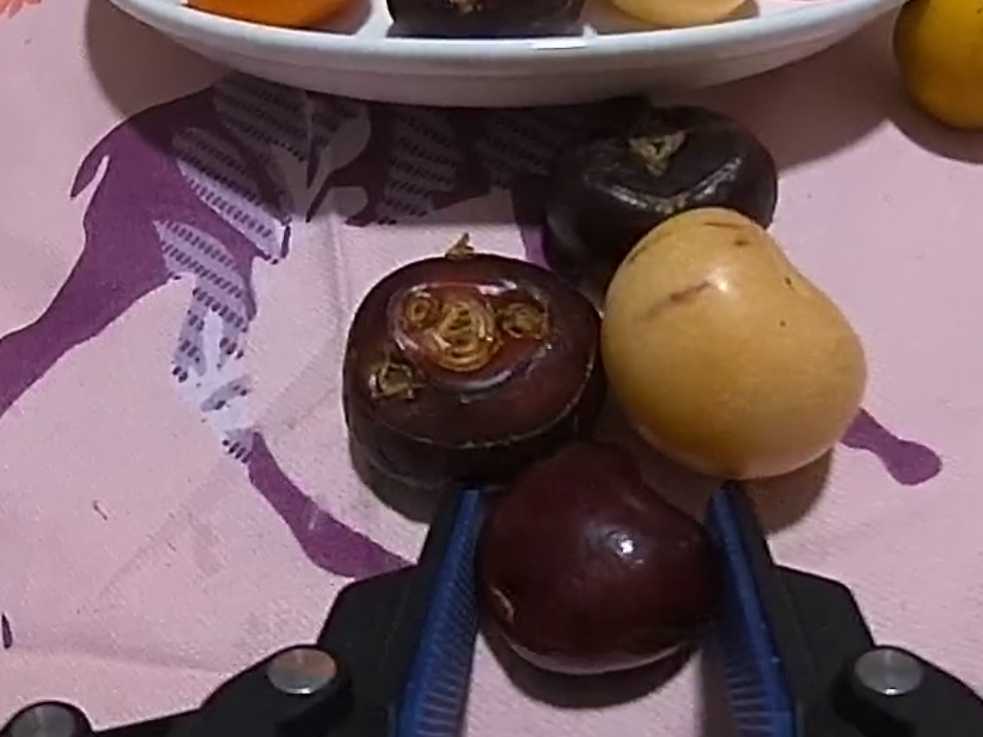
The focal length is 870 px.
If a pan meant to centre the yellow fruit @ (x=723, y=348) went the right way but far too far, which edge of the view would the yellow fruit @ (x=723, y=348) drift toward, right or left?
Answer:
left
If this photo were mirrored horizontally, would the yellow fruit @ (x=723, y=348) appear to the left or right of the yellow-orange citrus?
Answer:
right
Does the left side of the frame lie nearer to the yellow-orange citrus than the right side does?
Answer:
no
Suppose you list the objects from nearest to farthest relative to the camera. Is the yellow-orange citrus listed earlier than the yellow fruit @ (x=723, y=348)?
Answer:
no
